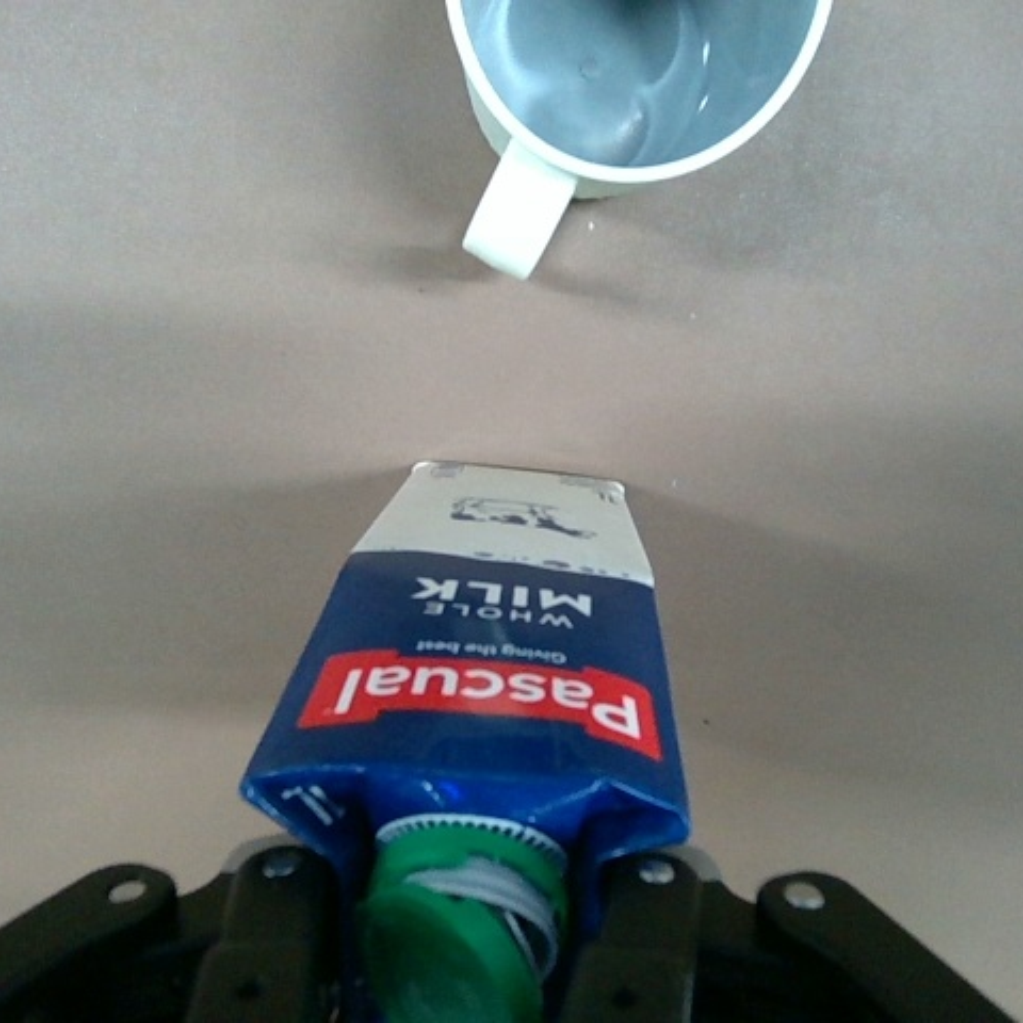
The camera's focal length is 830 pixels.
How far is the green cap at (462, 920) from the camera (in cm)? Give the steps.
Real span ≈ 2.7 cm
Opposite edges: (359, 920), (563, 920)
Span in pixels = 563 − 359 = 204 px
Distance = focal length × real span ÷ span in pixels = 830 × 2.7 ÷ 204 = 11.0 cm
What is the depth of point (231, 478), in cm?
28.8
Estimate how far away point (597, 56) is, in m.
0.25
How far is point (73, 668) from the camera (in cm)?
30.7
